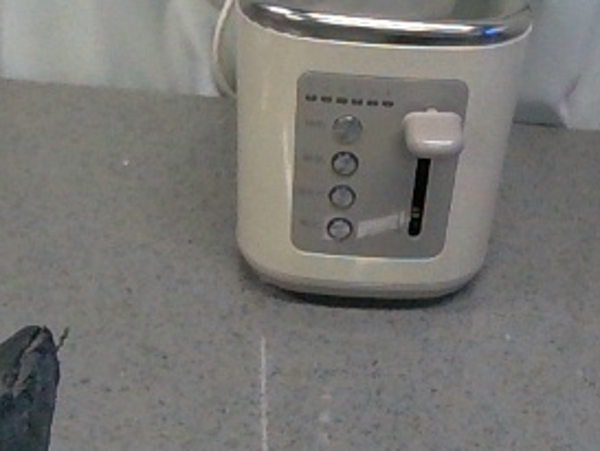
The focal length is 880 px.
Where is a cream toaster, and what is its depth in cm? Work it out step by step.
Pixel: (383, 20)
Endpoints: (238, 90), (515, 90)
Size in pixels = 515 - 238 = 277 px
Real size: about 14.2 cm
Distance from the camera = focal length * real size / size in pixels = 880 * 14.2 / 277 = 45.1 cm
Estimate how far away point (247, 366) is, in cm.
47.4
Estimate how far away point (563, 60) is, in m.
0.680
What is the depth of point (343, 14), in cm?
41.9
